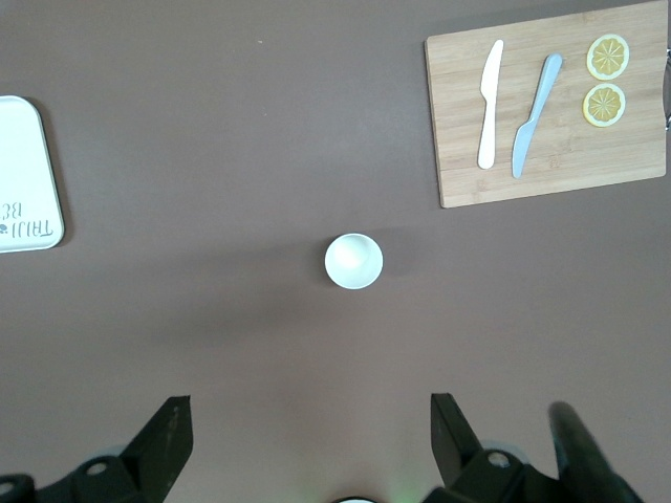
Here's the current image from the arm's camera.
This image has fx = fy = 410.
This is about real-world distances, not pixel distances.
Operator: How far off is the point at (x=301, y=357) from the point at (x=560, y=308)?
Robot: Close to 41.8 centimeters.
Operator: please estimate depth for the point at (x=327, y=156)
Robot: Close to 59.4 centimeters.
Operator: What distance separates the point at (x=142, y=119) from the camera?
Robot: Roughly 58.2 centimeters from the viewpoint.
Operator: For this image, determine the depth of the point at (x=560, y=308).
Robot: About 63.7 centimeters.
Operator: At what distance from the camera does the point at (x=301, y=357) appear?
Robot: Roughly 65.0 centimeters from the viewpoint.
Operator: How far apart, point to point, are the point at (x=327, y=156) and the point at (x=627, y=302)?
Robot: About 52.3 centimeters.
